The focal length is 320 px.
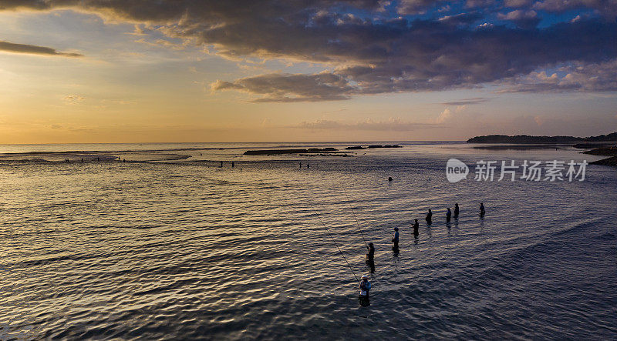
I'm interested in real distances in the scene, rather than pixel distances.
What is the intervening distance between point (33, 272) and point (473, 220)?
39334mm

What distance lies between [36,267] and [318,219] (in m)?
24.1

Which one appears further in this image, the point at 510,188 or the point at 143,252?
the point at 510,188

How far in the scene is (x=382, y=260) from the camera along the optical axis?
77.0 feet

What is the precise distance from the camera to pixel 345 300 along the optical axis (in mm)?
17547

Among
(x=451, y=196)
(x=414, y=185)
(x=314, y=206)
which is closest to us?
(x=314, y=206)

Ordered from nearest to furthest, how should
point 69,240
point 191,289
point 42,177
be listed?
point 191,289 → point 69,240 → point 42,177

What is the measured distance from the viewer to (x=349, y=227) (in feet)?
106

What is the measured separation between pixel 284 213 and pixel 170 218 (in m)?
13.1

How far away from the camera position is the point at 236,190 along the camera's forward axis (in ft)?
188

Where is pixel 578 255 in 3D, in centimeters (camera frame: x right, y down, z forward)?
(2036, 641, 2408)

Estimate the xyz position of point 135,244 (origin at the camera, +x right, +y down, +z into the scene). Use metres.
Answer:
(-14.53, 6.21, 26.75)

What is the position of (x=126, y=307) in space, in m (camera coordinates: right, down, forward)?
(-9.47, 7.16, 16.62)

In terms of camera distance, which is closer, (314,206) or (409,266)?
(409,266)

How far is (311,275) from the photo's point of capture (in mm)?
20594

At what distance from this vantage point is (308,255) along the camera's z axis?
24156mm

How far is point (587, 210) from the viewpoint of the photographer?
39.2 metres

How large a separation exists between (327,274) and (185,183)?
53372 mm

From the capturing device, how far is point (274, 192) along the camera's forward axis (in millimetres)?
54594

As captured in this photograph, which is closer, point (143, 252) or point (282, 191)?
point (143, 252)

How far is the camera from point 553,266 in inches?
864

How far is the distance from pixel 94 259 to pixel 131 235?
6.18 m

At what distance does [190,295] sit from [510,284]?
1897cm
